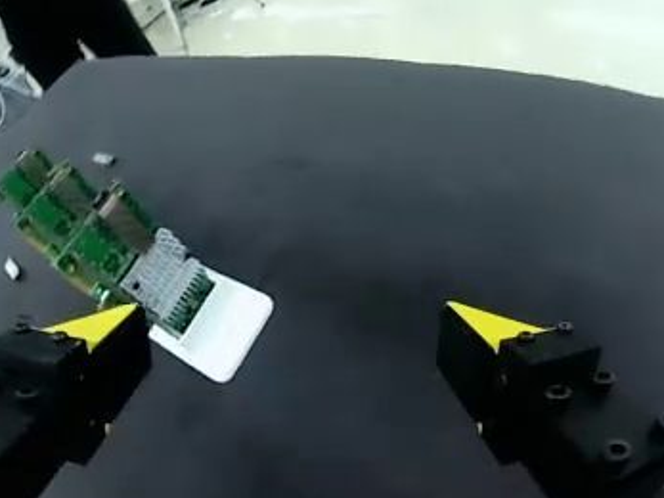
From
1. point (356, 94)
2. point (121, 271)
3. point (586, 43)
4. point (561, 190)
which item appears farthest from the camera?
point (586, 43)

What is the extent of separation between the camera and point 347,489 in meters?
0.230

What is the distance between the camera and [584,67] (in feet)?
4.536

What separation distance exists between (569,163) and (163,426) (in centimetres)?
39.5

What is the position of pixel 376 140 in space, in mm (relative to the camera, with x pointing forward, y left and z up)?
(376, -43, 102)

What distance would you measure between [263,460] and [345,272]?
155 mm

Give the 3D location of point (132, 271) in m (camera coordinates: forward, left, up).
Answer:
(0.229, 0.121, -0.018)

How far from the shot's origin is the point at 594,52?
141.6 cm

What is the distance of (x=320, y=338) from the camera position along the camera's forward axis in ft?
0.955

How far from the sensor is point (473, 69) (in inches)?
15.41

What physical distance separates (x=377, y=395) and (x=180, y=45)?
2.654 metres

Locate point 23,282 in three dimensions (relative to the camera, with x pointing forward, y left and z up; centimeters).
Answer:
(40.2, 38.1, -6.3)

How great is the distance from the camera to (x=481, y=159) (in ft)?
1.088

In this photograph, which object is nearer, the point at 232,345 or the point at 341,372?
the point at 341,372

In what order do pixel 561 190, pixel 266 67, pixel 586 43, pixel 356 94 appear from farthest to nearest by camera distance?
pixel 586 43, pixel 266 67, pixel 356 94, pixel 561 190

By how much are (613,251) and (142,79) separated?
69.0 centimetres

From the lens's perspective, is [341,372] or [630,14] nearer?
[341,372]

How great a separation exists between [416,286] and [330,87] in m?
0.266

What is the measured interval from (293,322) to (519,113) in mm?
279

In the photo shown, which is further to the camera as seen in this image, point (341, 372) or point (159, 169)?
point (159, 169)

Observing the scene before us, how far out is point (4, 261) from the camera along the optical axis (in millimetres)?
434

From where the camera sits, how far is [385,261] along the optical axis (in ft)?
1.015

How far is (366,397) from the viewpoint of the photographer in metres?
0.260
